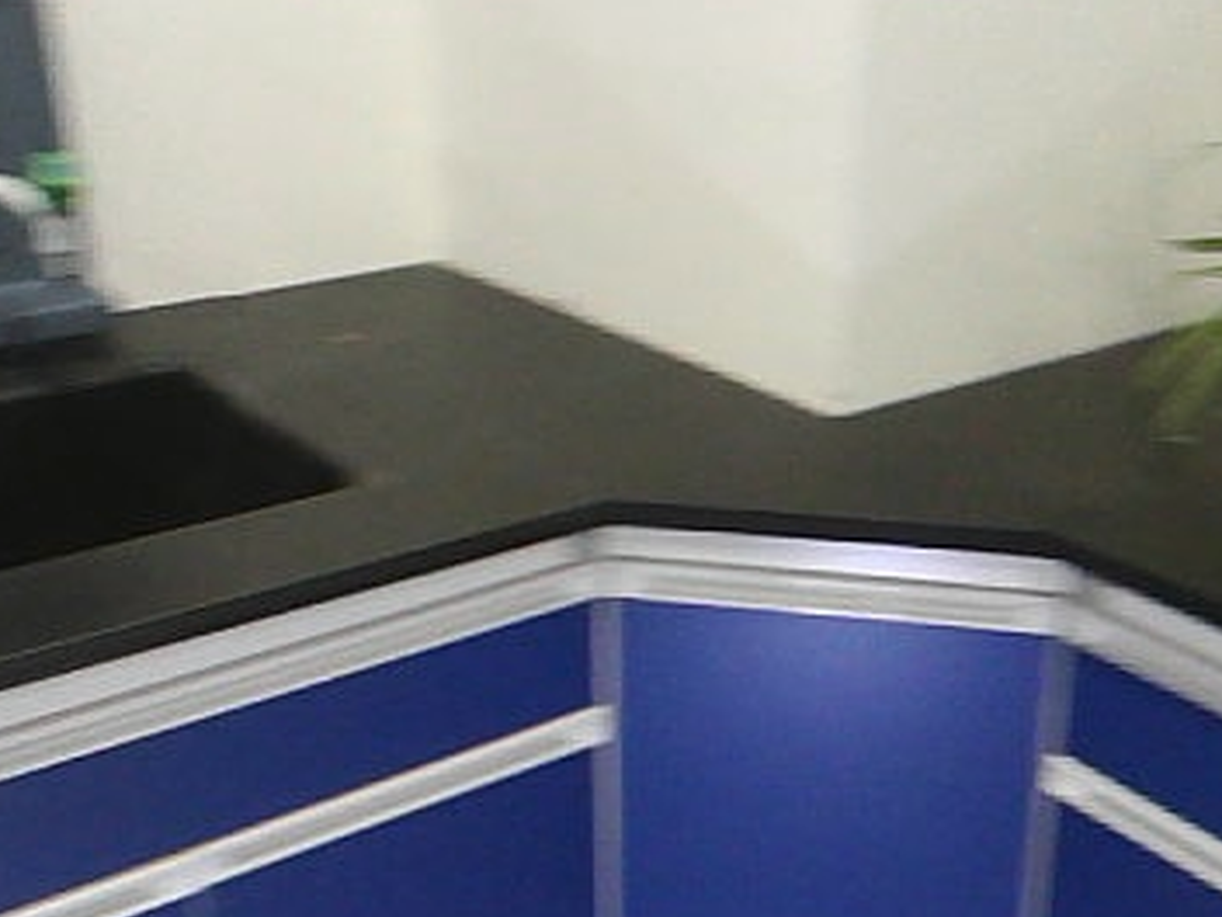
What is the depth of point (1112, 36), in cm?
172.3
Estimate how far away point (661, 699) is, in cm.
149.1
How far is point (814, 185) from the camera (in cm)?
151.8
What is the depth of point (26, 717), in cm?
121.9
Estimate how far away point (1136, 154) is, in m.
1.79
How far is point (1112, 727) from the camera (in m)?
1.34
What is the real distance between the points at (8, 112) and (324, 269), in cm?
39.6
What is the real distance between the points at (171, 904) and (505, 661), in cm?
34.6
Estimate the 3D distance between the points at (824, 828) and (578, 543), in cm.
34.0
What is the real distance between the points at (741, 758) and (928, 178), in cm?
57.9
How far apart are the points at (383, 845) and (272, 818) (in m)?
0.12
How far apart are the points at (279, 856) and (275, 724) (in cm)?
12.2
